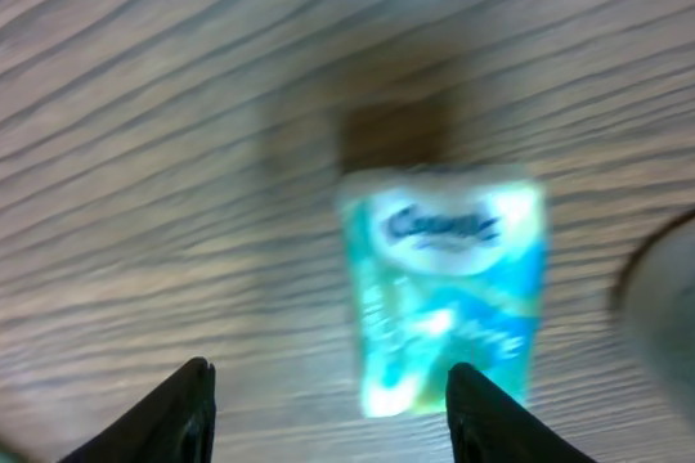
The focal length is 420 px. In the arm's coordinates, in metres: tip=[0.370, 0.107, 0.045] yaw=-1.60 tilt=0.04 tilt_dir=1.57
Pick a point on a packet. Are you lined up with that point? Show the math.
Packet: pixel (443, 296)
Going straight down, the gripper lands at: (347, 313)
Offset right in the image ≈ 0.026 m
Offset up in the image ≈ 0.010 m
Image right, in the arm's axes = (cos(yaw), sin(yaw)) = (cos(-1.60), sin(-1.60)) = (-0.029, -1.000)
Image up, in the arm's axes = (-sin(yaw), cos(yaw)) = (1.000, -0.029)
Move = offset right × image right + offset up × image up = 0.026 × (-0.029, -1.000) + 0.010 × (1.000, -0.029) = (0.009, -0.026) m
Goal = tip + move = (0.370, 0.107) + (0.009, -0.026) = (0.379, 0.081) m
Length of the move = √(0.009² + (-0.026)²) = 0.028 m
Lined up (within 0.02 m)? 0.028 ≥ 0.02, so no
